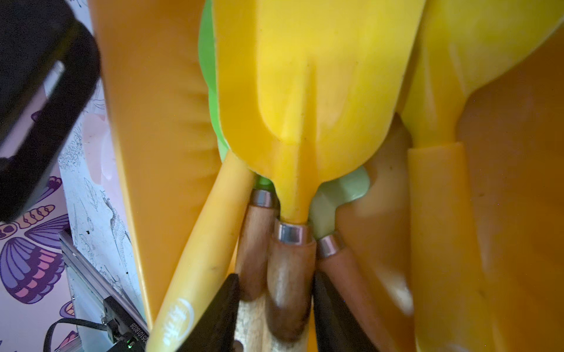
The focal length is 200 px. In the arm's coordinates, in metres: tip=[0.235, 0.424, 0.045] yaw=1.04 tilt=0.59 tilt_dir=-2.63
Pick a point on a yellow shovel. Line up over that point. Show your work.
Yellow shovel: pixel (474, 37)
Going straight down, the gripper lands at: (278, 285)
Gap right in the picture ≈ 0.061 m
Gap up in the picture ≈ 0.095 m
Picture right, in the arm's axes = (cos(yaw), sin(yaw)) = (cos(1.04), sin(1.04)) = (0.506, 0.862)
Picture up, in the arm's axes = (-sin(yaw), cos(yaw)) = (-0.862, 0.506)
Move = gap right × picture right + gap up × picture up = 0.061 × (0.506, 0.862) + 0.095 × (-0.862, 0.506) = (-0.051, 0.101) m
Goal = tip + move = (0.235, 0.424) + (-0.051, 0.101) = (0.184, 0.525) m
Length of the move = √((-0.051)² + 0.101²) = 0.113 m
Already lined up (within 0.02 m)? 0.113 ≥ 0.02, so no
